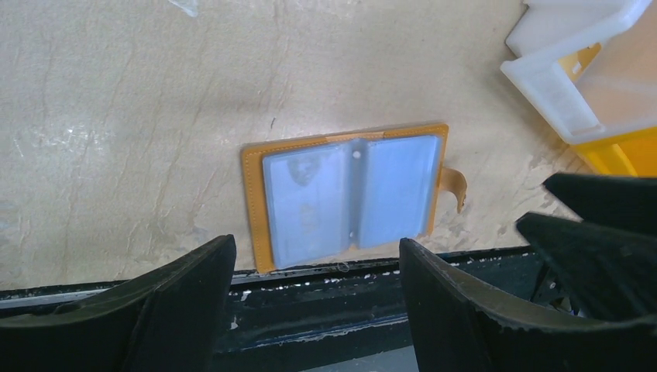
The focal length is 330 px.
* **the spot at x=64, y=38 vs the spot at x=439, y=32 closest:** The spot at x=64, y=38
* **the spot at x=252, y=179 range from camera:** 22.1cm
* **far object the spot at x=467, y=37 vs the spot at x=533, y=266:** The spot at x=533, y=266
